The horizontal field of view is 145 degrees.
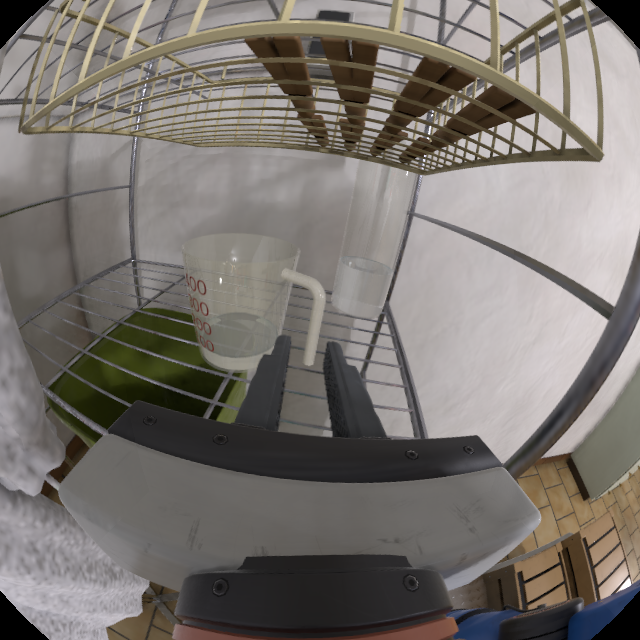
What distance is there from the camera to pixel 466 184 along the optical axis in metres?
0.41

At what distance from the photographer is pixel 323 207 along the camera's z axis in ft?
1.55

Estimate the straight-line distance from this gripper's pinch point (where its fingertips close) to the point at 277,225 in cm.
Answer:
37.6

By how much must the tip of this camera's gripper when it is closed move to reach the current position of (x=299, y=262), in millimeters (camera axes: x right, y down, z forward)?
(-34, -150, 327)

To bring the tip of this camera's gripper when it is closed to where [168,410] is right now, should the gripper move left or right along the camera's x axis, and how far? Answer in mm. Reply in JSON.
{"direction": "left", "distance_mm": 39}

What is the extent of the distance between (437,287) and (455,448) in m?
0.52

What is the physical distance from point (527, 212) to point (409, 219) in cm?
33.7

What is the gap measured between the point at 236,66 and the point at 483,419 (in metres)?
1.24

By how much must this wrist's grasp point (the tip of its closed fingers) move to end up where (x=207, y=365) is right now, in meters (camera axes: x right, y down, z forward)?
(-0.252, 0.080, 0.337)

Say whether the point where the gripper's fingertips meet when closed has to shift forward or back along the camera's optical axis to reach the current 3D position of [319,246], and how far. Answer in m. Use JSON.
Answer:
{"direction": "forward", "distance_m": 0.306}

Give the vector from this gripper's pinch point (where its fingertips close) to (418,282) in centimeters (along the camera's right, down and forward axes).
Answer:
(22.8, -10.9, 31.9)

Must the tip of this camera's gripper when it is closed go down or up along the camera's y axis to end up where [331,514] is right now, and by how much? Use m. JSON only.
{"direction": "down", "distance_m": 0.017}

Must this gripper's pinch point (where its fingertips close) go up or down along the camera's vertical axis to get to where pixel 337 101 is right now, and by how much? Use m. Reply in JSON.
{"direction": "up", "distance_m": 0.133}

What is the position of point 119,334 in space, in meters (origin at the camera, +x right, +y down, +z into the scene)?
(-0.433, 0.031, 0.425)

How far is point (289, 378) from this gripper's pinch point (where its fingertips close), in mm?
511

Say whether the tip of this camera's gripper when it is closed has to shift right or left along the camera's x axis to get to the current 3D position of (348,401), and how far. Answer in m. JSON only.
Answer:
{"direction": "right", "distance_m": 0.024}

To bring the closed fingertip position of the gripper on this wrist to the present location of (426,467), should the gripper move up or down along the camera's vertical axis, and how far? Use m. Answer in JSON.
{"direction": "down", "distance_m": 0.018}

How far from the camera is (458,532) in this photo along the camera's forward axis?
0.125ft

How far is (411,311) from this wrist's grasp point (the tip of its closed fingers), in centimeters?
42.0

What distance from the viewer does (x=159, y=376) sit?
0.56 meters
